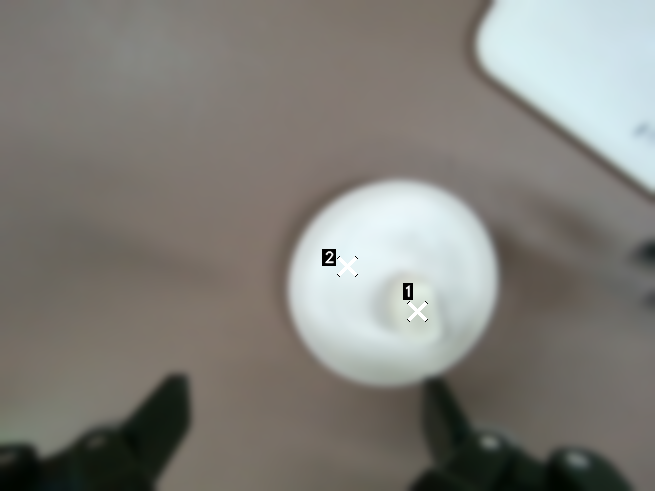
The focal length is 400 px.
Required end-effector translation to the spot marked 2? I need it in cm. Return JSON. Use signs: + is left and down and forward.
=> {"left_cm": -2.6, "down_cm": -2.6, "forward_cm": 22.6}
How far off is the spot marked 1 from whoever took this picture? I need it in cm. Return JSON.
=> {"answer_cm": 36.5}
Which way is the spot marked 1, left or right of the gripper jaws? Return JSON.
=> {"answer": "right"}
